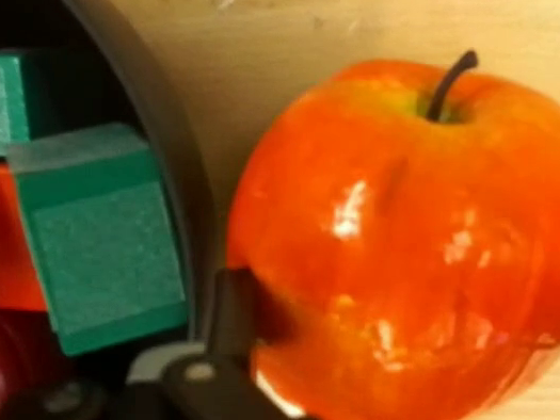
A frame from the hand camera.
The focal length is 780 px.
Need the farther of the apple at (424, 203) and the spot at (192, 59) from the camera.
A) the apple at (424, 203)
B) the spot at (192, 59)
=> B) the spot at (192, 59)
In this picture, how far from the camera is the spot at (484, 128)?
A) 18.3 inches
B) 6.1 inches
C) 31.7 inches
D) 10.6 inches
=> B) 6.1 inches
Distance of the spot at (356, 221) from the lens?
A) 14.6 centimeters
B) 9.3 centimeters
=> A) 14.6 centimeters
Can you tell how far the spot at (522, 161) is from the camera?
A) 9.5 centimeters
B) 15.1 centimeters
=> B) 15.1 centimeters
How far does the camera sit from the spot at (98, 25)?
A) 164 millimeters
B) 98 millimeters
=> A) 164 millimeters
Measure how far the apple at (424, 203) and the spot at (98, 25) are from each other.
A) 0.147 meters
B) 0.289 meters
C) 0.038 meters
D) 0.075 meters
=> D) 0.075 meters
